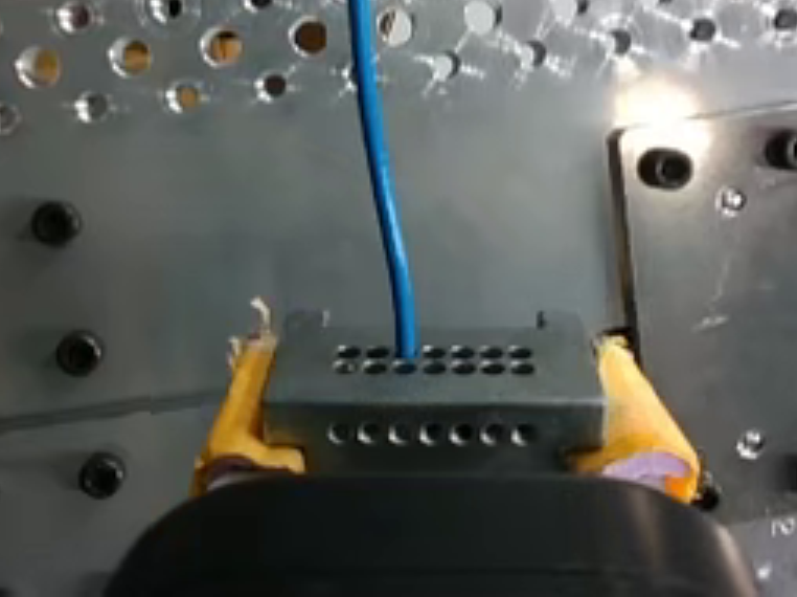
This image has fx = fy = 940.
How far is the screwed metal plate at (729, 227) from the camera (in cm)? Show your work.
Actual size ≈ 9.7 cm
Edge pixels: (720, 117), (765, 513)
Size in pixels = √((765 - 720)² + (513 - 117)²) = 399 px
Distance from the camera = focal length · actual size / size in pixels = 940 · 9.7 / 399 = 22.9 cm
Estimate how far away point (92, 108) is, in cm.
21.2
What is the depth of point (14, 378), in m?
0.218
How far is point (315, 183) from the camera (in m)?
0.217
